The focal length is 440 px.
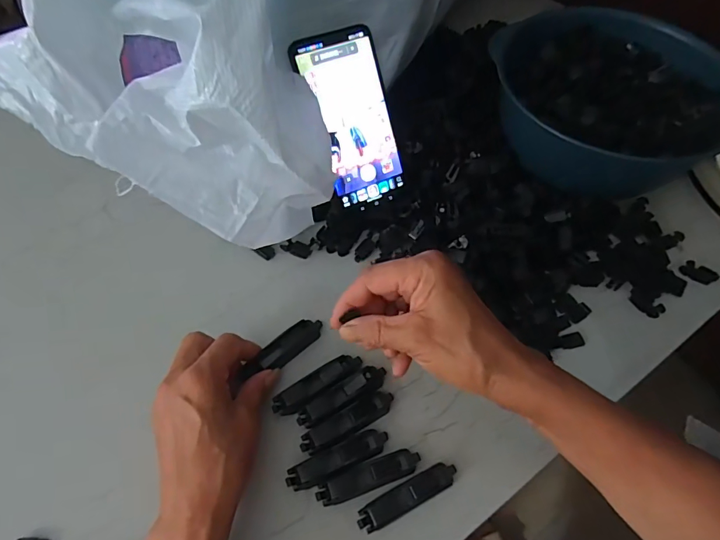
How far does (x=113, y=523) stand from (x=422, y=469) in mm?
225

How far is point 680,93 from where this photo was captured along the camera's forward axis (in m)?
0.428

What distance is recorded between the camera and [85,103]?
327mm

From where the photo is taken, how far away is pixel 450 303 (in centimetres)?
25.3

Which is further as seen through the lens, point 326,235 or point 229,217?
point 326,235

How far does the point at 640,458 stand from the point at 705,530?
0.047 meters

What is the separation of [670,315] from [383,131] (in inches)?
11.82

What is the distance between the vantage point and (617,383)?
0.343m

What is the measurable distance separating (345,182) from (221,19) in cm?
18.3

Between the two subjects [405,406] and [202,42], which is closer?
[202,42]

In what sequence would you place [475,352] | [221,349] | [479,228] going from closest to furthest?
[475,352] < [221,349] < [479,228]

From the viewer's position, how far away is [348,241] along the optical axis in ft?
1.366

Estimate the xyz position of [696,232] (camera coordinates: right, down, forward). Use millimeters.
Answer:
(321, -35, 419)

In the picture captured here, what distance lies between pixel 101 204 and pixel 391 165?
0.951ft

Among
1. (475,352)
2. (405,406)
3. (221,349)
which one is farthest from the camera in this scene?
(405,406)

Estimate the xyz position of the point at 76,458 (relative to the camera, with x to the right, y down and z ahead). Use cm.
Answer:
(-21.4, 14.2, 33.1)

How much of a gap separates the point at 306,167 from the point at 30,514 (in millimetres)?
315

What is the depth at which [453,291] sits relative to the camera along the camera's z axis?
256 mm

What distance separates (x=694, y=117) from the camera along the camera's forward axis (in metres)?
0.401

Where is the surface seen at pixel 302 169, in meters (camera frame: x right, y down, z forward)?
(-0.041, -0.072, 0.316)

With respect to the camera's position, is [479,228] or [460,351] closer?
[460,351]

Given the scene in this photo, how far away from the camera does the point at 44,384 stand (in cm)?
35.0

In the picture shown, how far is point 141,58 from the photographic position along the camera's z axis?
1.107 ft
